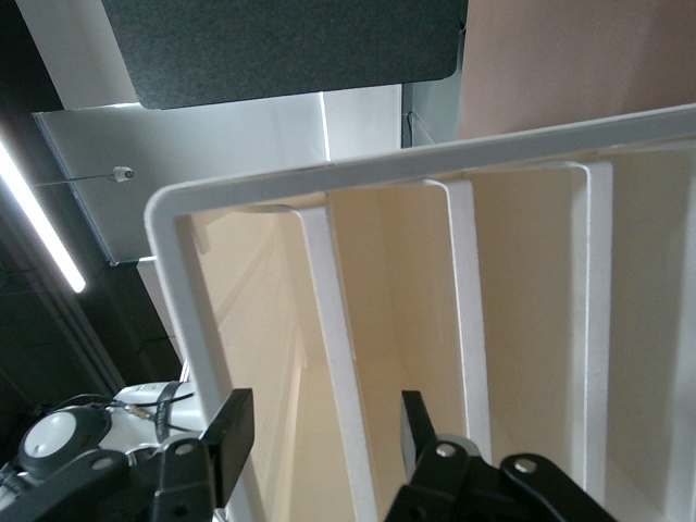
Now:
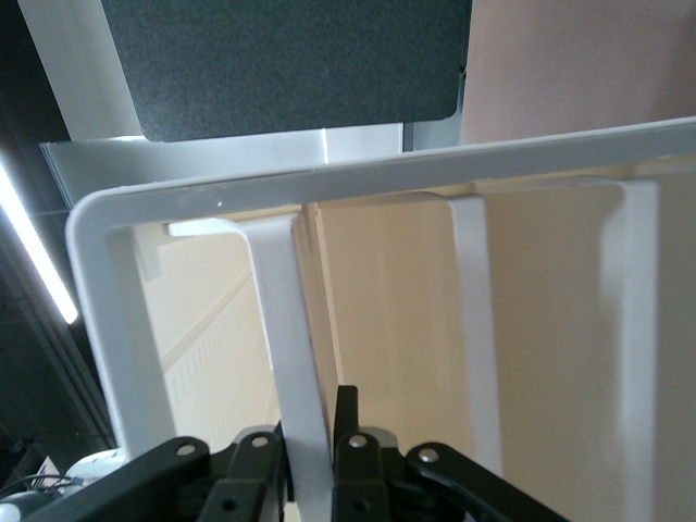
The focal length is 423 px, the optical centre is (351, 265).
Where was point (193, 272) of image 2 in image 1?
[227, 244]
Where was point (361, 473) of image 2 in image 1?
on the gripper
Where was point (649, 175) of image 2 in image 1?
[608, 156]
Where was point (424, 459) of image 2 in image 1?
on the gripper
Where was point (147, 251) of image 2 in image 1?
[201, 230]
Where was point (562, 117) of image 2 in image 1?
[552, 92]
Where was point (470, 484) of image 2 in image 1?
on the gripper
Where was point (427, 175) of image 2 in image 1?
[427, 165]
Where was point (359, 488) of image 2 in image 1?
on the gripper
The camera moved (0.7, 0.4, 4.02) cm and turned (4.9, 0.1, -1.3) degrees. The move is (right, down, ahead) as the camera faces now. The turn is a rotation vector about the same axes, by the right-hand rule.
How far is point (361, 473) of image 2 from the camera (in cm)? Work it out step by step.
Match in image 1: it moves with the camera, so can't triangulate
Depth by eye ≈ 10.0 cm
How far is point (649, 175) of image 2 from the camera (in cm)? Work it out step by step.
Match in image 1: (608, 156)
Lens distortion: small
Without the rotation = (608, 156) rotated by (-4.9, -0.1, 1.3) degrees = (604, 200)
Disparity in x = 604 - 649 = -45 px
Pixels from centre = 604 - 351 = 253 px
Depth = (focal length × move right - pixels from centre × move ahead) / disparity = (423 × 0.7 - 253 × 4.02) / (-45) = (296.1 - 1017.06) / (-45) = -720.96 / (-45) = 16.0 cm
